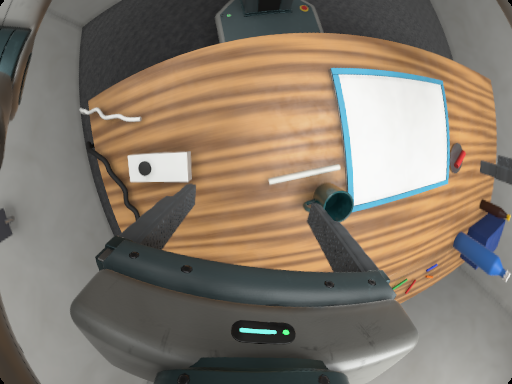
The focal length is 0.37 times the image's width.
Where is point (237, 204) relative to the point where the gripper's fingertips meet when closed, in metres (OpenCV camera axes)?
(-0.043, 0.018, 0.266)

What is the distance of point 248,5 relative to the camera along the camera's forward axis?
59.0cm

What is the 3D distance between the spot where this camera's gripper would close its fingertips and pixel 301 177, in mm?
264

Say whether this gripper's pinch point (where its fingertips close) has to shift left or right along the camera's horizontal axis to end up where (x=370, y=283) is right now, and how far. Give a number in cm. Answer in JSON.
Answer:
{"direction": "right", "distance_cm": 5.6}

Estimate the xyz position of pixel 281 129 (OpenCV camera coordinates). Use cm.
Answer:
(5.9, -14.5, 42.3)

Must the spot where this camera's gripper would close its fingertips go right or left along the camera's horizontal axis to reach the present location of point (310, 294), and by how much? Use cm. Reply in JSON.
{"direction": "right", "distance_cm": 2.4}

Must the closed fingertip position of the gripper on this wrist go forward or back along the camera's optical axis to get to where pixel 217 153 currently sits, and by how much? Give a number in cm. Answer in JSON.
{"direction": "forward", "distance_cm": 22.9}

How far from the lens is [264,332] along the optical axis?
0.044 m

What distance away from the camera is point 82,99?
966 millimetres

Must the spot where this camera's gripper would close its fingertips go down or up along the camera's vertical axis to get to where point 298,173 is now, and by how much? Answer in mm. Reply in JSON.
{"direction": "up", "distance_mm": 57}

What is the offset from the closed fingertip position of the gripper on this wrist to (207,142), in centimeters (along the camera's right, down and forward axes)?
(-11.1, -13.0, 22.1)

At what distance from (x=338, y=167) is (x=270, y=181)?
0.564ft

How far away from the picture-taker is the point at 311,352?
0.039 m

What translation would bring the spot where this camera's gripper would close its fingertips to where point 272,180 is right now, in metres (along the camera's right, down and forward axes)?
(0.041, -0.040, 0.234)

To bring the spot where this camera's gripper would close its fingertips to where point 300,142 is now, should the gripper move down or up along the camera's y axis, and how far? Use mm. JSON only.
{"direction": "up", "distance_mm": 130}

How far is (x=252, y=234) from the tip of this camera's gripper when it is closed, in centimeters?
30.8

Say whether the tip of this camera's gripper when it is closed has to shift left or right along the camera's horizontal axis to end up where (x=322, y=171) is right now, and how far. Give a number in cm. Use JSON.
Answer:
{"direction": "right", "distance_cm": 16.3}

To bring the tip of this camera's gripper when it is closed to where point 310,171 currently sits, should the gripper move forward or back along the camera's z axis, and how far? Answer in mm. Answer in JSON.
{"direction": "forward", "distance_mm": 230}
